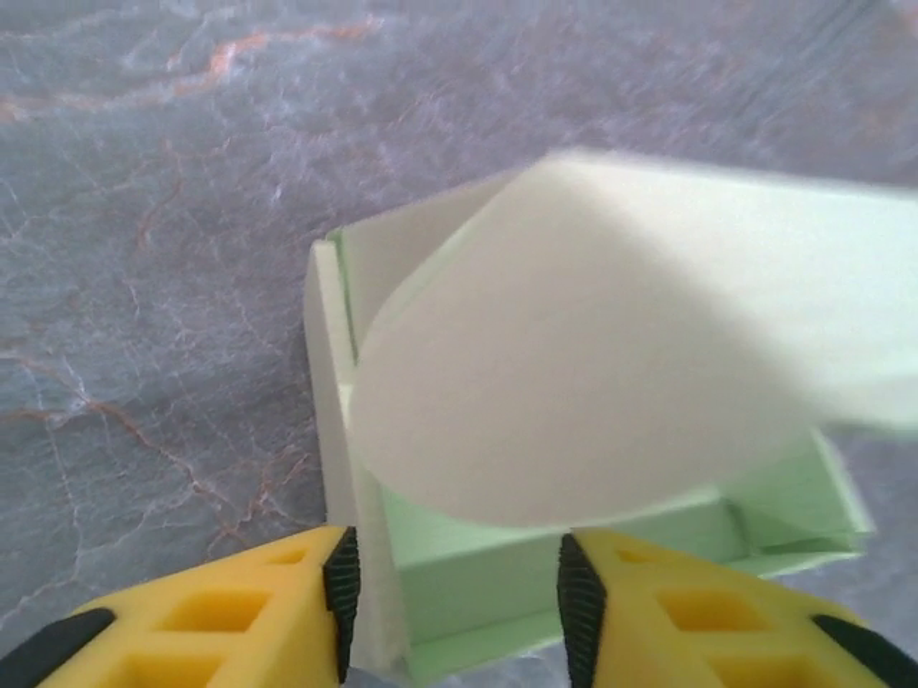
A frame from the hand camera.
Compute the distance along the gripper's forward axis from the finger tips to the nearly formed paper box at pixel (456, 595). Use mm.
42 mm along the approach axis.

